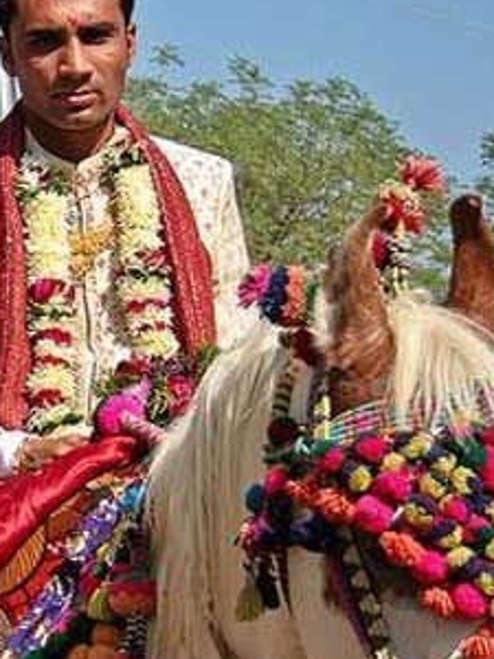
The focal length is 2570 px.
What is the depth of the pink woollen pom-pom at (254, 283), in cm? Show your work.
Edges: (264, 262), (245, 307)
Real size ≈ 8.0 cm
Apparent size = √((264 - 245)² + (307 - 262)²) = 49 px
Depth = focal length × real size / apparent size = 2570 × 8.0 / 49 = 419.6 cm
